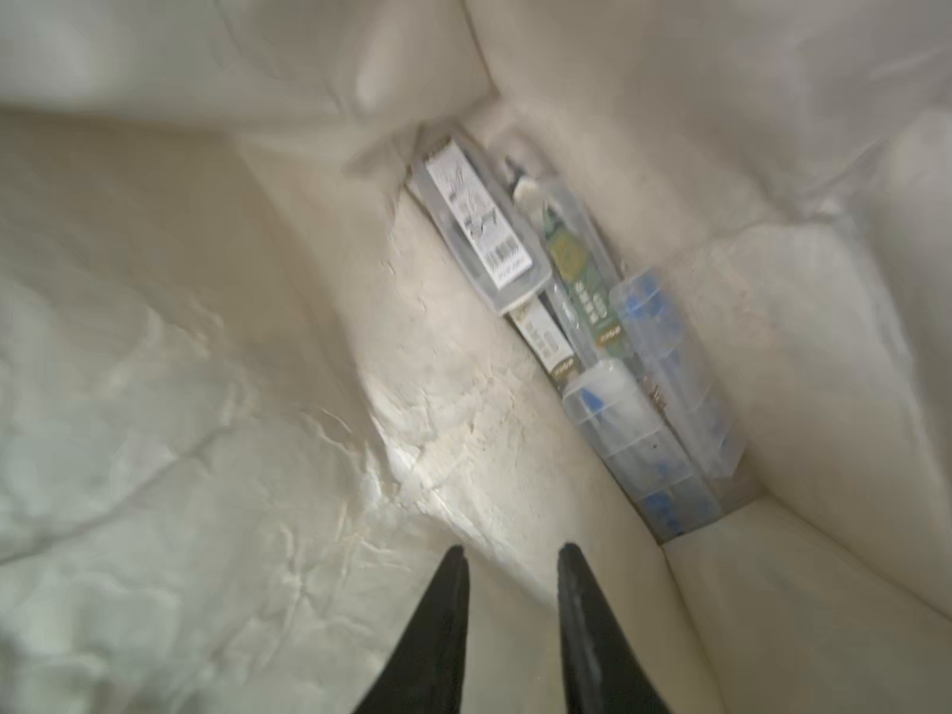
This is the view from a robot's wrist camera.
Q: Say whether the arm needs to shift left or right to align with the green-labelled pack @ (578, 272). Use a full sentence.
A: To reach the green-labelled pack @ (578, 272), the hand has to go right.
Q: Along the approach direction, how far must the gripper still advance to reach the green-labelled pack @ (578, 272)? Round it. Use a full sentence.
A: Depth-wise, along the approach, the green-labelled pack @ (578, 272) lies in front of the fingers by 19 cm.
